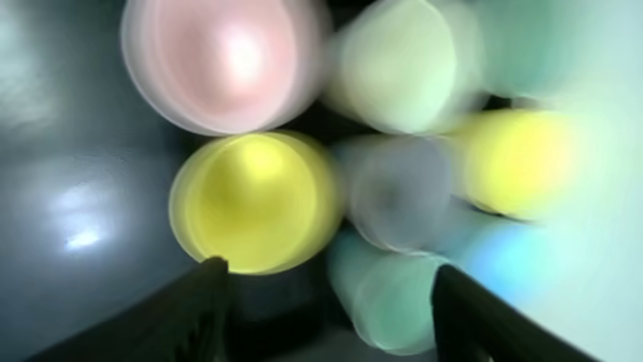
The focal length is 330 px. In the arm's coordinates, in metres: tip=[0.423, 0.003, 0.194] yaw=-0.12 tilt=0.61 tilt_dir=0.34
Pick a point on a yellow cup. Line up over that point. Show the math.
Yellow cup: pixel (256, 202)
Going straight down, the gripper lands at: (235, 217)
Offset right in the image: about 0.011 m
Offset up in the image: about 0.006 m
Image right, in the arm's axes = (cos(yaw), sin(yaw)) = (cos(-0.12), sin(-0.12)) = (0.993, -0.120)
Image up, in the arm's axes = (-sin(yaw), cos(yaw)) = (0.120, 0.993)
Move = offset right * image right + offset up * image up = 0.011 * (0.993, -0.120) + 0.006 * (0.120, 0.993) = (0.012, 0.005) m
New position = tip + move = (0.423, 0.003) + (0.012, 0.005) = (0.435, 0.008) m
Length of the move = sqrt(0.012^2 + 0.005^2) = 0.013 m
Lined up to begin with (within 0.02 m)? 0.013 < 0.02, so yes
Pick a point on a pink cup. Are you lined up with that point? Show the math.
Pink cup: pixel (223, 62)
Going straight down, the gripper lands at: (235, 217)
Offset right in the image: about -0.002 m
Offset up in the image: about 0.077 m
Image right, in the arm's axes = (cos(yaw), sin(yaw)) = (cos(-0.12), sin(-0.12)) = (0.993, -0.120)
Image up, in the arm's axes = (-sin(yaw), cos(yaw)) = (0.120, 0.993)
Move = offset right * image right + offset up * image up = -0.002 * (0.993, -0.120) + 0.077 * (0.120, 0.993) = (0.007, 0.077) m
New position = tip + move = (0.423, 0.003) + (0.007, 0.077) = (0.430, 0.080) m
Length of the move = sqrt(0.007^2 + 0.077^2) = 0.077 m
Lined up (within 0.02 m)? 0.077 >= 0.02, so no
